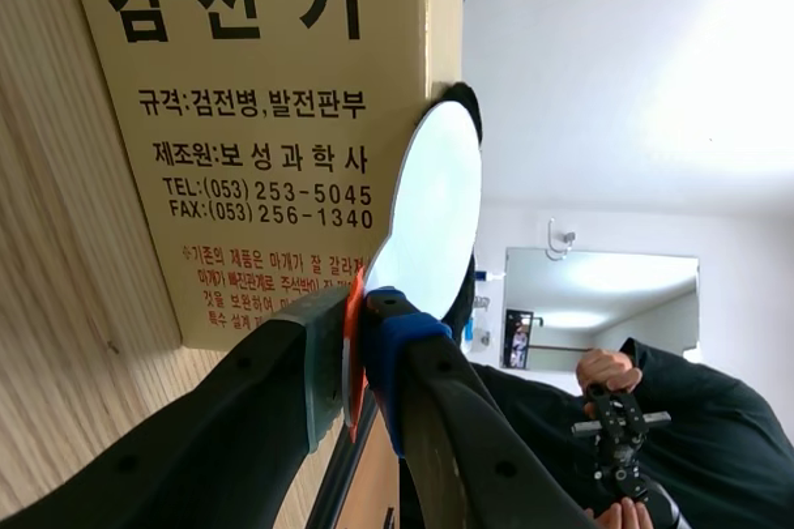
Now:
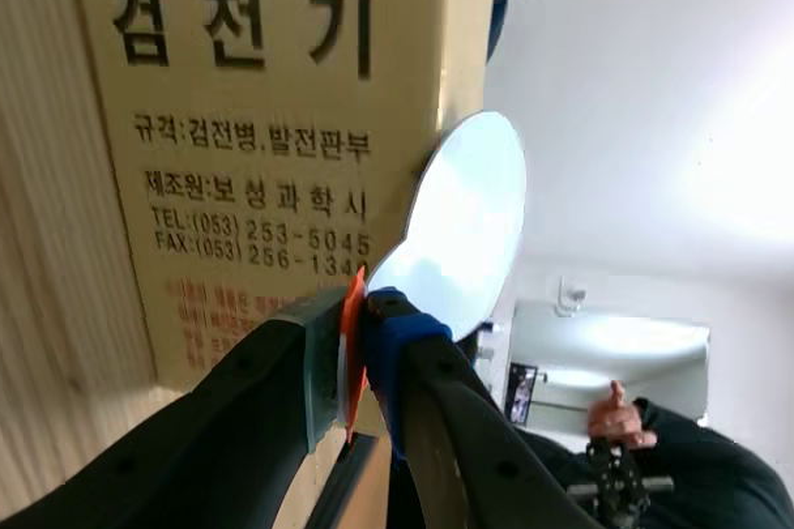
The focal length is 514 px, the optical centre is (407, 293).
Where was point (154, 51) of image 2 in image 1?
[152, 27]
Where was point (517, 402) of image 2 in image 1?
[515, 348]
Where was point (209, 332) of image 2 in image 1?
[228, 290]
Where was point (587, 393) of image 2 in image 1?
[581, 333]
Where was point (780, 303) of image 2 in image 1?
[766, 228]
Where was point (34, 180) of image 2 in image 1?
[56, 161]
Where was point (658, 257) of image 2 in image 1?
[645, 193]
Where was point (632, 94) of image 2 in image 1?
[609, 27]
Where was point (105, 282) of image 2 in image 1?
[127, 253]
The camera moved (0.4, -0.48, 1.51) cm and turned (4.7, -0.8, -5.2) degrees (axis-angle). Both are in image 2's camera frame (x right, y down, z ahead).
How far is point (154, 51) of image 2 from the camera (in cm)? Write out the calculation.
Same point in image 1: (152, 27)
Lens distortion: small
With the camera's turn undone = (152, 27) rotated by (-4.7, 0.8, 5.2) degrees = (193, 59)
Parallax in x = 193 − 154 = 39 px
Pixels from centre = 193 − 407 = -214 px
Depth = (focal length × move right − pixels from centre × move ahead) ÷ parallax = (514 × 0.4 − (-214) × 1.51) ÷ 39 = (205.6 − (-323.14)) ÷ 39 = 528.74 ÷ 39 = 13.6 cm
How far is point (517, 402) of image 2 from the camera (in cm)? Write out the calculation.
Same point in image 1: (515, 348)
Lens distortion: small
With the camera's turn undone = (515, 348) rotated by (-4.7, 0.8, 5.2) degrees = (517, 401)
Parallax in y = 401 − 402 = -1 px, too small to triangulate
Depth ≈ 255.7 cm
